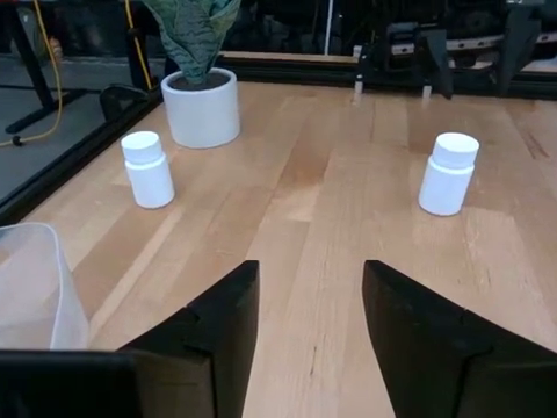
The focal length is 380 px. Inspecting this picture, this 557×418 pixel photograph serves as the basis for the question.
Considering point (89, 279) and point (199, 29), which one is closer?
point (89, 279)

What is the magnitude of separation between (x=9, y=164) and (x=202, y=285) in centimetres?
221.6

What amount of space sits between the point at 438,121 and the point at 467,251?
0.852ft

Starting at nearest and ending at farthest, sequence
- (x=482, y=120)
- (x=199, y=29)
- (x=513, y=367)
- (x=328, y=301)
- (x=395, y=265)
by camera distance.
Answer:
1. (x=513, y=367)
2. (x=328, y=301)
3. (x=395, y=265)
4. (x=199, y=29)
5. (x=482, y=120)

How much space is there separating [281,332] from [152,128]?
0.372 metres

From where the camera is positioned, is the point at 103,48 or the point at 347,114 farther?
the point at 103,48

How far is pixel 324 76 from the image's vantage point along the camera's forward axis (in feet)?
2.080

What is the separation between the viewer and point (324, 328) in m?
0.265

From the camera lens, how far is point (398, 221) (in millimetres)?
356

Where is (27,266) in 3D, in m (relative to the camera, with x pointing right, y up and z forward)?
(-0.218, -0.050, 0.316)

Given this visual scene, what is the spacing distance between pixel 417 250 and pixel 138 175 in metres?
0.263

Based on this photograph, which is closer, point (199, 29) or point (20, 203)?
point (20, 203)

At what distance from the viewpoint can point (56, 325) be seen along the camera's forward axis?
0.676 feet

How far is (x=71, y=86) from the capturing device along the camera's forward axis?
2.883m

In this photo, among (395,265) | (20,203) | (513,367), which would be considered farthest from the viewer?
(20,203)

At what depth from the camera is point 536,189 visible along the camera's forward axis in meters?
0.393

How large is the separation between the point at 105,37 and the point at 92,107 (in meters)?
1.020

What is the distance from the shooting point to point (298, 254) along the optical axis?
323mm

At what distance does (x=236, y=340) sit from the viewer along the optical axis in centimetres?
7.4

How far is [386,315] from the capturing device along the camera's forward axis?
0.086m

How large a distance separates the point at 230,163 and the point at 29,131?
2414mm

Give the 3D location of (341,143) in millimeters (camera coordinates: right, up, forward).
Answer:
(79, 82, 477)

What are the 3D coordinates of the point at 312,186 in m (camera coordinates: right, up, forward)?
(0.036, 0.024, 0.403)
